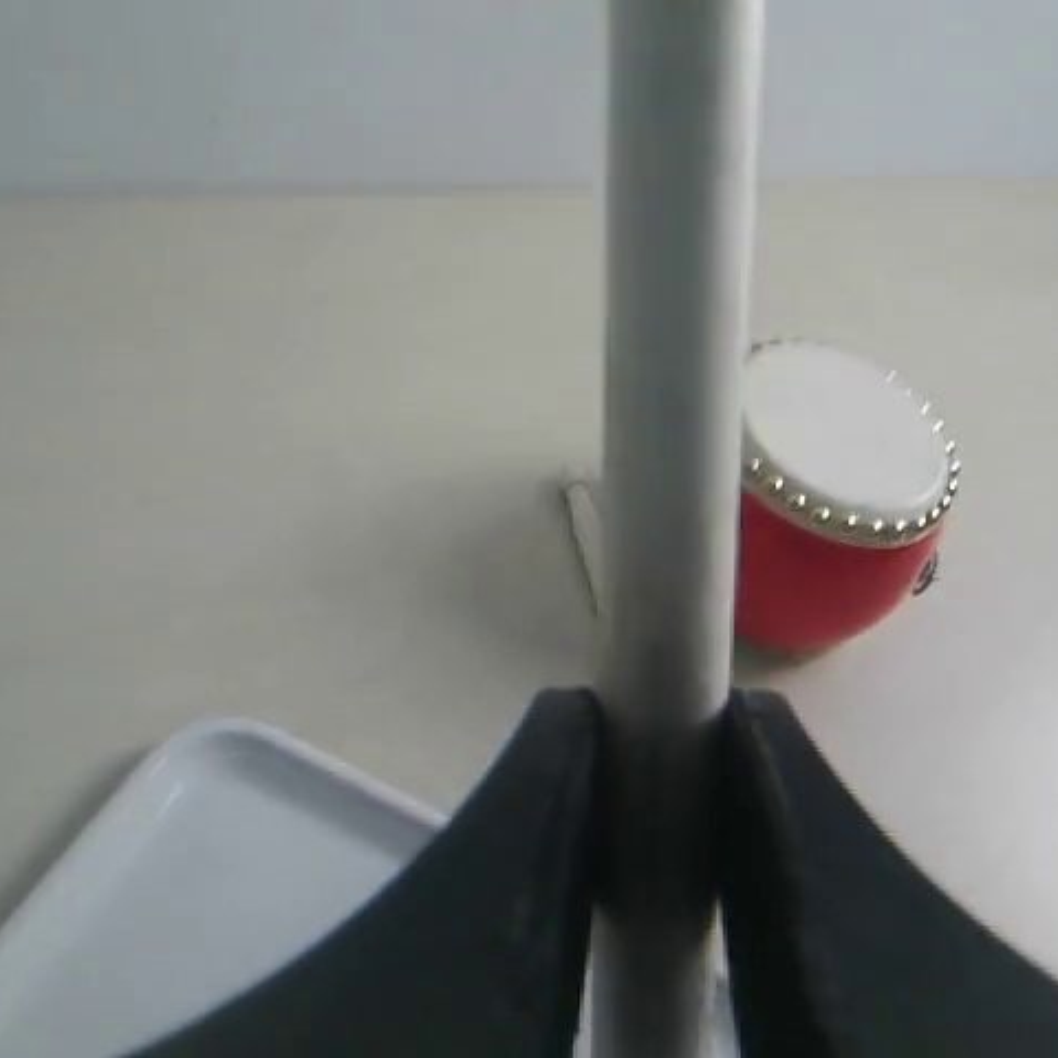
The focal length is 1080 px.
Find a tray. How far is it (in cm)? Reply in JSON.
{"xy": [239, 843], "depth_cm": 39.3}
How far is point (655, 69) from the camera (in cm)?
9.1
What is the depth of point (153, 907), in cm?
37.1
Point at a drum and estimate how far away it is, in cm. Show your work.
Location: (851, 468)
Edges: (845, 637), (853, 355)
Span in the image = sqrt((853 - 845)^2 + (637 - 355)^2) = 282 px
Real span ≈ 13.5 cm
Depth = focal length * real span / span in the image = 1080 * 13.5 / 282 = 51.7 cm
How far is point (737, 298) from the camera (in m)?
0.097
